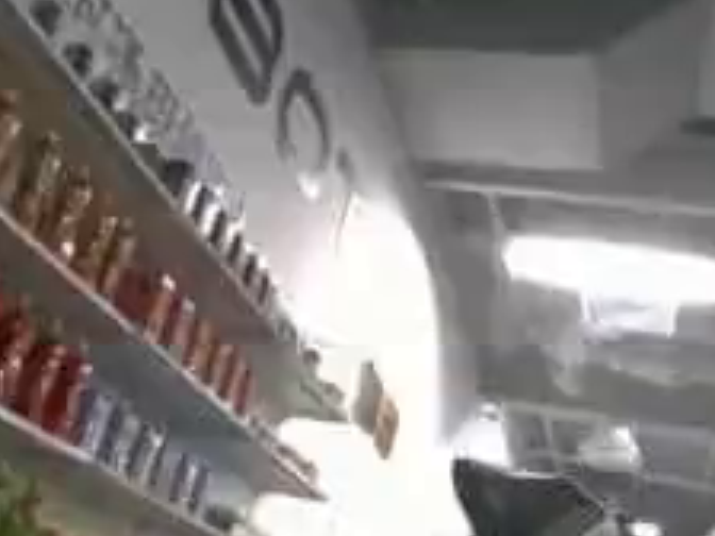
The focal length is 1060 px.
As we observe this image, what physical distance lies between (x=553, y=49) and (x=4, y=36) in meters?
3.312

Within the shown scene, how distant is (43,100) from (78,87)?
10.1 centimetres

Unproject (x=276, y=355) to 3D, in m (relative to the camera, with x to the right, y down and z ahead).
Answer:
(-0.284, 0.293, 3.564)

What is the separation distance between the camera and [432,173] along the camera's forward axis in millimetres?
6051

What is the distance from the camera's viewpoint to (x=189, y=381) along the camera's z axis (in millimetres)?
2758

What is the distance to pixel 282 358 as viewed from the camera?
3.602 m

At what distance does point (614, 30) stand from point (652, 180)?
133.3 centimetres

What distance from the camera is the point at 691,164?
586.8cm

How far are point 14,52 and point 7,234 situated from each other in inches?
13.64

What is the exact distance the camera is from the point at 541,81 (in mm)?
5004

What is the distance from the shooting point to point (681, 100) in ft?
18.449

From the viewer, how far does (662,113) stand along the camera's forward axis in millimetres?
5595

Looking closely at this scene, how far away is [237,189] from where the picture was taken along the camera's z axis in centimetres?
385.8

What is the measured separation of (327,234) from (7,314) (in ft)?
8.939

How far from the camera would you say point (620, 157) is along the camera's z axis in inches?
222.24

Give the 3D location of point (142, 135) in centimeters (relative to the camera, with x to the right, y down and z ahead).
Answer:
(-49.9, -30.4, 238.8)

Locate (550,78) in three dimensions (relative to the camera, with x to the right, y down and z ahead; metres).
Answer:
(0.850, -0.864, 4.985)
